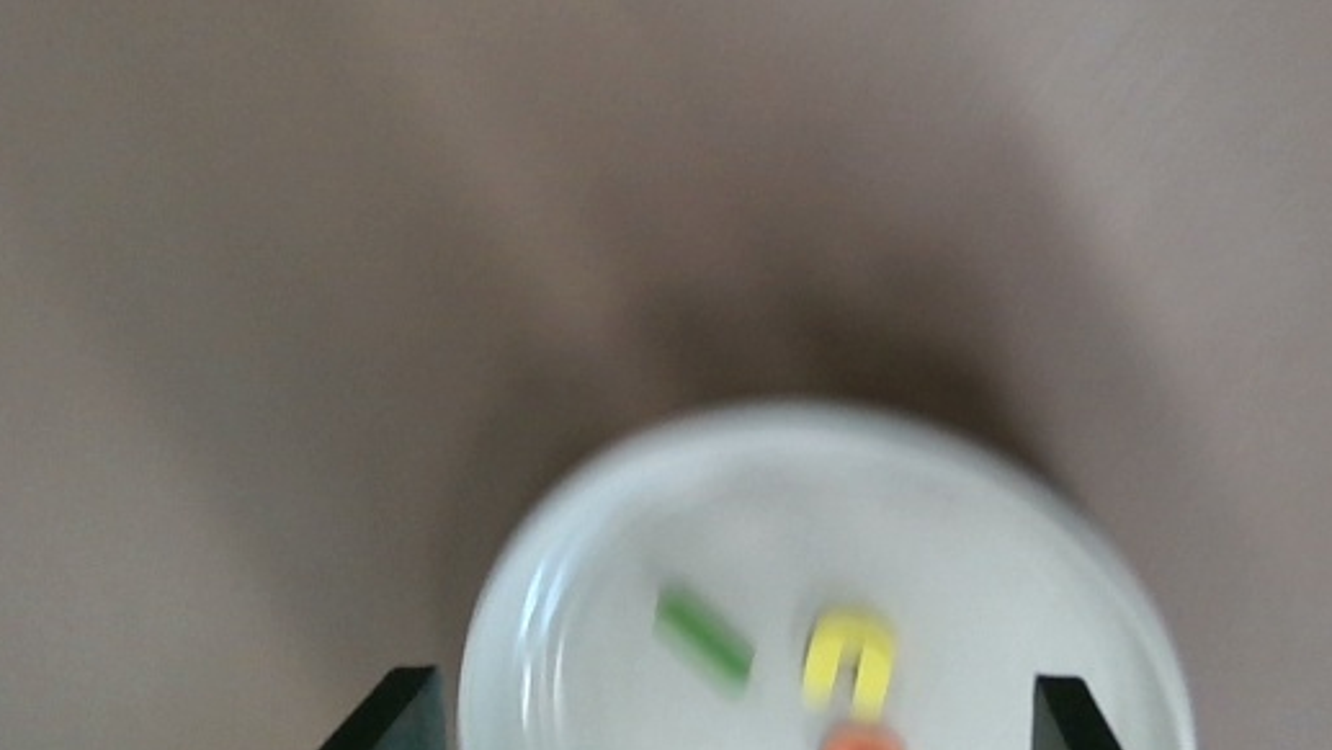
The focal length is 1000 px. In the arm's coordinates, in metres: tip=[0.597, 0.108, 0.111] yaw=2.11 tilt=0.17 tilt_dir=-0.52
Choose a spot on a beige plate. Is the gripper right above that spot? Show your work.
Beige plate: at (1065, 586)
Where the gripper would land: (825, 481)
Gap right in the picture: about 0.063 m
Gap up in the picture: about -0.029 m
Picture right, in the arm's axes = (cos(yaw), sin(yaw)) = (cos(2.11), sin(2.11)) = (-0.513, 0.858)
Picture up, in the arm's axes = (-sin(yaw), cos(yaw)) = (-0.858, -0.513)
Move = gap right * picture right + gap up * picture up = 0.063 * (-0.513, 0.858) + (-0.029) * (-0.858, -0.513) = (-0.007, 0.069) m
Target = tip + move = (0.597, 0.108) + (-0.007, 0.069) = (0.590, 0.177) m
Distance to move = sqrt((-0.007)^2 + 0.069^2) = 0.069 m
Lined up (within 0.02 m)? 0.069 >= 0.02, so no
